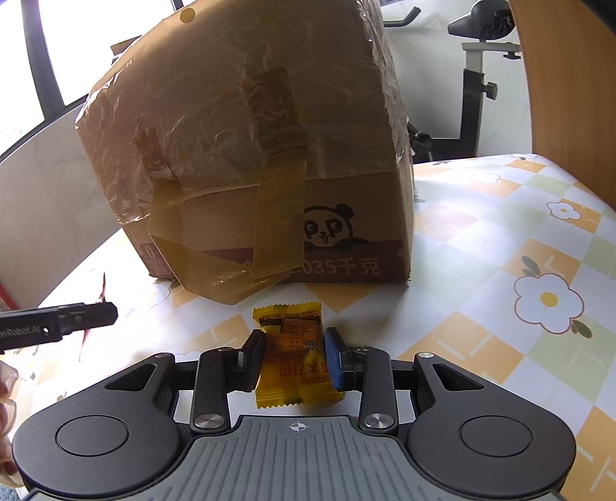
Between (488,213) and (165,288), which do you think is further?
(165,288)

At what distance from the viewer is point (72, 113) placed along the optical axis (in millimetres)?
776

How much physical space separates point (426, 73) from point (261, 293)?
3.925 ft

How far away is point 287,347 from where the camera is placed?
0.428 feet

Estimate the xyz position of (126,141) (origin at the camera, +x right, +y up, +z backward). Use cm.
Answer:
(-14.1, 10.6, -19.4)

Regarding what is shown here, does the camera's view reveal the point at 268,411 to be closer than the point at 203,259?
Yes

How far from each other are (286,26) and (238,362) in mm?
160

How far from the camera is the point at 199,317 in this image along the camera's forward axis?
236 millimetres

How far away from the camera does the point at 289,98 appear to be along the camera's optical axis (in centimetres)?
13.8

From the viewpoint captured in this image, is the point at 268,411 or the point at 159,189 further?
the point at 159,189

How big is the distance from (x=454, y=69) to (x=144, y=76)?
114.1 centimetres

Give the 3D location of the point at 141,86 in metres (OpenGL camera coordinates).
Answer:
(-0.109, 0.130, -0.154)

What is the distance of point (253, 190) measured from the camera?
18.4 centimetres

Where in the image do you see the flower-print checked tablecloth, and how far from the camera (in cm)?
[501, 246], 18.8 cm

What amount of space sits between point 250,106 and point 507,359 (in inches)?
7.97

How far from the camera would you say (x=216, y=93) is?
147 millimetres

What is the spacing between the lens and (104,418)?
0.049m

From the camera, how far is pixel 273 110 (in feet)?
0.477
